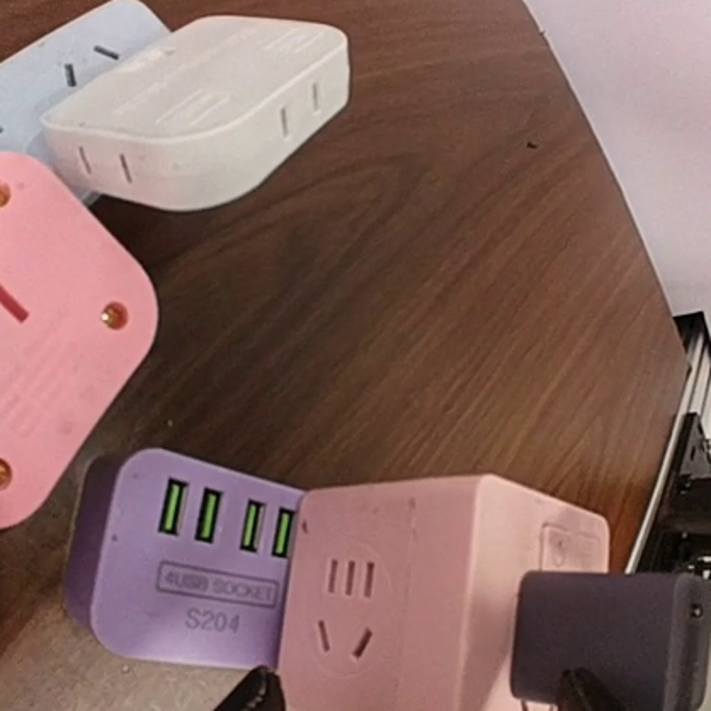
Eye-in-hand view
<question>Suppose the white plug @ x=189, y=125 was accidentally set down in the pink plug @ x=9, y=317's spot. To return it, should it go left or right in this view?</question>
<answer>right</answer>
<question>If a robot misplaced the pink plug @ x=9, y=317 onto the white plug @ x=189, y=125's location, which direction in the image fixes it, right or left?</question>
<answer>left</answer>
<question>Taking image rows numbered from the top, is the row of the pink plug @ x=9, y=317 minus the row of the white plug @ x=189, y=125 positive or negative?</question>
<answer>positive</answer>
